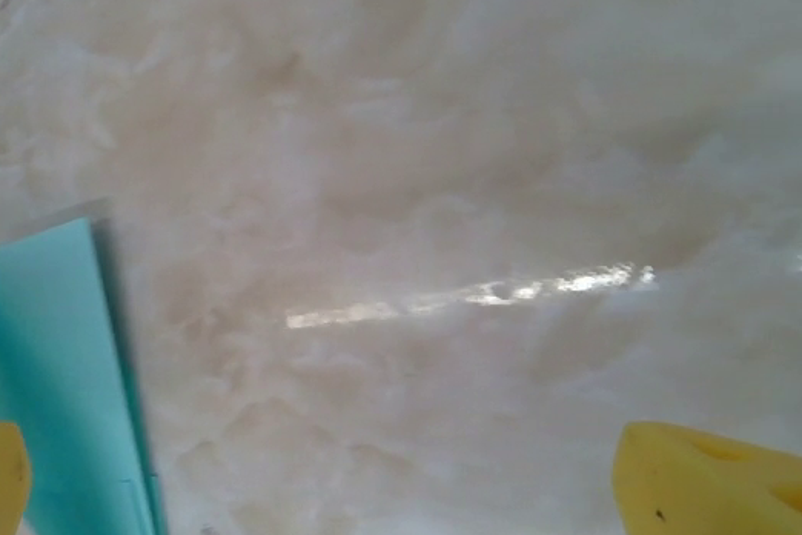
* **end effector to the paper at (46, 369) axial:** 12.2 cm
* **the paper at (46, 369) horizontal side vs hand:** Left
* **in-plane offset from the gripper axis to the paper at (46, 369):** 10.9 cm left, 8.5 cm down
